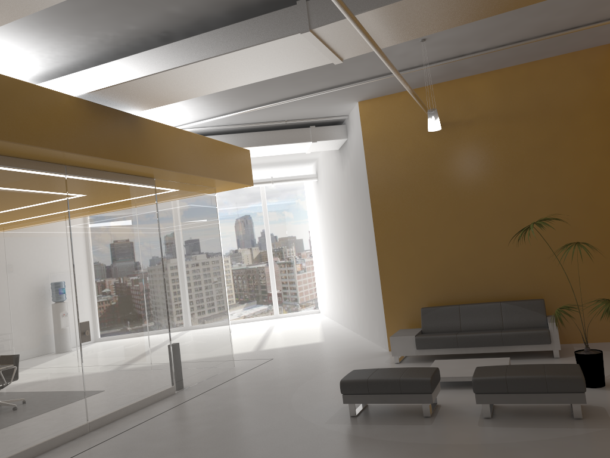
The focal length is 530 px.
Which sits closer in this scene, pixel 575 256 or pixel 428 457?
pixel 428 457

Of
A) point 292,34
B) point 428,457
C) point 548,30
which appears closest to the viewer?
point 428,457

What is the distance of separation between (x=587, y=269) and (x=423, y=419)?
14.2ft

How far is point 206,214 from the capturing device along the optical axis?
9.37 metres

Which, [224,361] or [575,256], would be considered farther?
[224,361]

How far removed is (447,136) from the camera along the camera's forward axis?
8.97 metres

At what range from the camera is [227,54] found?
561cm

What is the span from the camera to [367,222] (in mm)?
9869

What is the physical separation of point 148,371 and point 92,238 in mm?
2071

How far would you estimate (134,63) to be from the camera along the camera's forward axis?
6.06 m

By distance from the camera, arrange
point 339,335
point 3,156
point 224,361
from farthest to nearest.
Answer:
point 339,335, point 224,361, point 3,156

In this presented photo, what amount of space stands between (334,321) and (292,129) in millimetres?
6210

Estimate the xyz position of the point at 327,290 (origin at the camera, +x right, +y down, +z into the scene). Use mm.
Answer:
(661, 1760, 15228)

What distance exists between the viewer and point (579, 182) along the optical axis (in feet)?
26.9

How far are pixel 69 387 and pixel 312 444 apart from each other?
10.1 feet

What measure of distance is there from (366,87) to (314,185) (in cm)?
695

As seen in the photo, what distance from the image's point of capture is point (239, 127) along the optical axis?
34.2 ft

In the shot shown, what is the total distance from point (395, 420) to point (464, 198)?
452cm

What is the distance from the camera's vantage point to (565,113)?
8.27m

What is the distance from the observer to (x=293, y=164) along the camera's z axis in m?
15.0

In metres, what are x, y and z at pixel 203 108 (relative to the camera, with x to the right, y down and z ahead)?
(-1.72, -2.03, 8.93)

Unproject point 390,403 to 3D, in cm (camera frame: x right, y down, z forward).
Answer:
(91, 185, 560)
